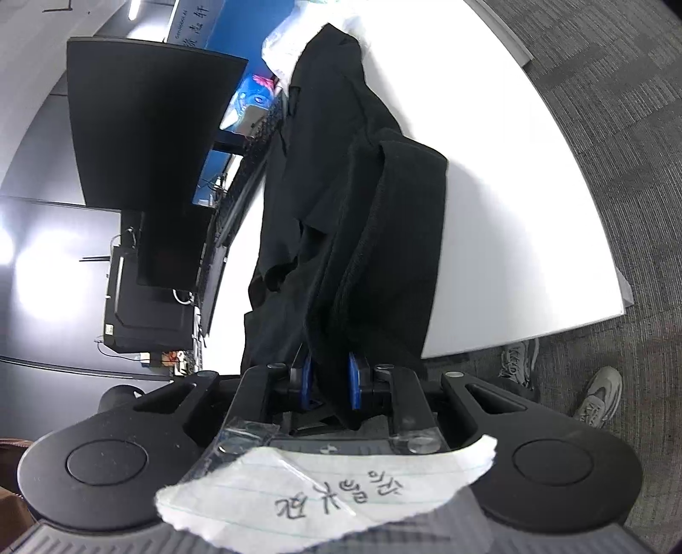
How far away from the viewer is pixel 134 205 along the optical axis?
71.8 centimetres

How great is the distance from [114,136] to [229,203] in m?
0.344

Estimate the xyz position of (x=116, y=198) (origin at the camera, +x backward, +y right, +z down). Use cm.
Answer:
(-67.8, -56.4, -21.6)

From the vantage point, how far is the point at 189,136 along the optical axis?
22.73 inches

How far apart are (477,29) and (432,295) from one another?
240 mm

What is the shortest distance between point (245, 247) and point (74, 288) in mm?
2559

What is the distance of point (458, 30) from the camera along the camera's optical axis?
0.210 meters

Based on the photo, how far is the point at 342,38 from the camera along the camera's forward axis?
337mm

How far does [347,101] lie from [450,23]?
0.477 feet

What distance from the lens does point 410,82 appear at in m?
0.268

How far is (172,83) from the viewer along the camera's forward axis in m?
0.457

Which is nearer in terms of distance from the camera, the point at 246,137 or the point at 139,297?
the point at 246,137

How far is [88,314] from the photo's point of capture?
7.135 ft

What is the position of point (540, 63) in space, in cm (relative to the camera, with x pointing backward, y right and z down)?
(-71.0, 70.8, -73.9)

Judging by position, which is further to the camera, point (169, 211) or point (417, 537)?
point (169, 211)

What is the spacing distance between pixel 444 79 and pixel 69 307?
3.053m

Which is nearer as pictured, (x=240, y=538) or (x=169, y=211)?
(x=240, y=538)

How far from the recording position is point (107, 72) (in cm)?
37.5

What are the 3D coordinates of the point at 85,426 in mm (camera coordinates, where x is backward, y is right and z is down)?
(-50, -56, 33)

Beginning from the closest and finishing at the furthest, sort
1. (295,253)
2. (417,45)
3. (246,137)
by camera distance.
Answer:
1. (417,45)
2. (295,253)
3. (246,137)

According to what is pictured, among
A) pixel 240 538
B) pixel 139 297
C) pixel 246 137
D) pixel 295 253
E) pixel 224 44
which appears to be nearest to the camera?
pixel 240 538

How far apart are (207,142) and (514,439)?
0.717 m

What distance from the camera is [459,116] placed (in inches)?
8.53
